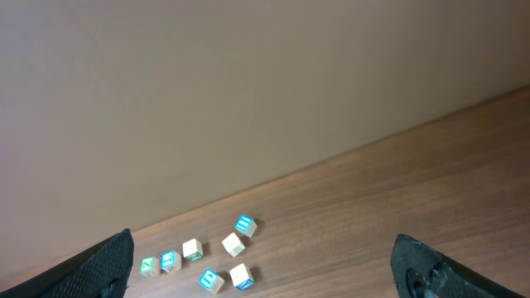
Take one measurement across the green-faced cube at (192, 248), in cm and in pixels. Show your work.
True size ≈ 4.4 cm
Opposite edges: (191, 239), (194, 261)
Apparent size = √((194 − 191)² + (261 − 239)²) = 22 px
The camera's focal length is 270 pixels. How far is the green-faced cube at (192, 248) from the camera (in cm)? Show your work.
Distance from the camera = focal length × true size / apparent size = 270 × 4.4 / 22 = 54.0 cm
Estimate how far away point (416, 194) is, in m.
0.506
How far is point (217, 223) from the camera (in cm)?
61.6
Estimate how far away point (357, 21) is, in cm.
42.2
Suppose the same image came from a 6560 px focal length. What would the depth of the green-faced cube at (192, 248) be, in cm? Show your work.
Distance from the camera = focal length × true size / apparent size = 6560 × 4.4 / 22 = 1312.0 cm
